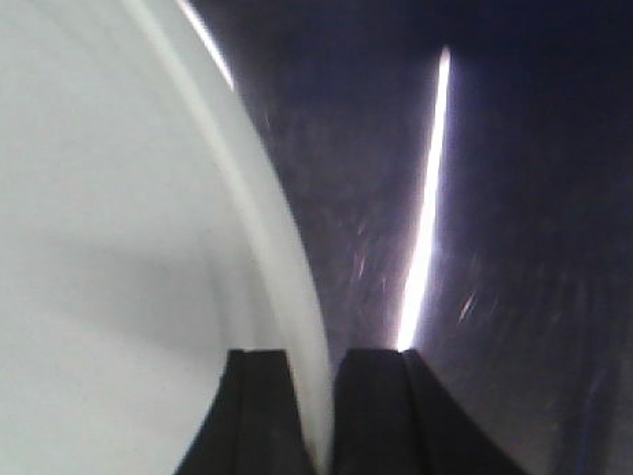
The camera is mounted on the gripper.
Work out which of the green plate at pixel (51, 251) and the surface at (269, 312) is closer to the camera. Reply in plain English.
Between the green plate at pixel (51, 251) and the surface at (269, 312), the one closer to the camera is the surface at (269, 312).

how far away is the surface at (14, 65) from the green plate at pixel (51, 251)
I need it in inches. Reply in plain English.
Between the green plate at pixel (51, 251) and the surface at (14, 65), the distance is 1.6 in.

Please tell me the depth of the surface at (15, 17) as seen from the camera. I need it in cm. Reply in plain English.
The surface at (15, 17) appears at a camera distance of 12.5 cm.

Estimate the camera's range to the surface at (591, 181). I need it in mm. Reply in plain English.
The surface at (591, 181) appears at a camera distance of 316 mm.

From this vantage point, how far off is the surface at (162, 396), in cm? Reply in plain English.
Looking through the camera, the surface at (162, 396) is about 14.7 cm away.

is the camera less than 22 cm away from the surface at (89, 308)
yes

